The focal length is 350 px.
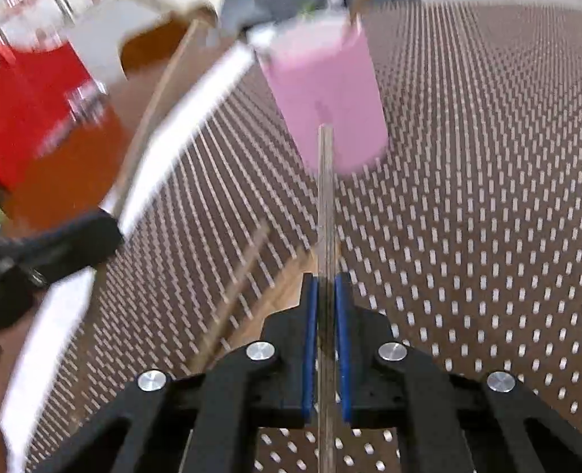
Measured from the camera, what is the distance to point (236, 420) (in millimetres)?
63

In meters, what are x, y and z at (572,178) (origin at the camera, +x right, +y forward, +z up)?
(0.215, 0.204, 0.039)

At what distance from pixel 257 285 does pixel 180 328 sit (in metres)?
0.071

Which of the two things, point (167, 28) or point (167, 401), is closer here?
point (167, 401)

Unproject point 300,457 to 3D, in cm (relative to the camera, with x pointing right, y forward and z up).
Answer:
(0.2, 16.9, -12.3)

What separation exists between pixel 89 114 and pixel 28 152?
0.194 metres

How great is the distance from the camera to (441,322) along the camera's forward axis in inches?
7.47

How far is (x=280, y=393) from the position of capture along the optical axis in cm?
7.5

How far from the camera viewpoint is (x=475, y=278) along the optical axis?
0.647ft

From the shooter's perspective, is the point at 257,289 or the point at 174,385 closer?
the point at 174,385

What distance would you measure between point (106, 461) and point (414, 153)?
0.954 ft

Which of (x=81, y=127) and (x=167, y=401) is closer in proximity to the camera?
(x=167, y=401)

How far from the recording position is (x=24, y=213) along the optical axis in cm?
53.4

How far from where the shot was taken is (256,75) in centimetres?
48.2

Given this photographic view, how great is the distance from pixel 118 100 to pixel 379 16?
0.587 m

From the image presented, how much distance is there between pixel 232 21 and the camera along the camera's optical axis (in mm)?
684

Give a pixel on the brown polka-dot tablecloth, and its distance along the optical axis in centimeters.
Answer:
[521,209], 21.1 centimeters

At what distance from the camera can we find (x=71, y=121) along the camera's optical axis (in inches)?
29.90
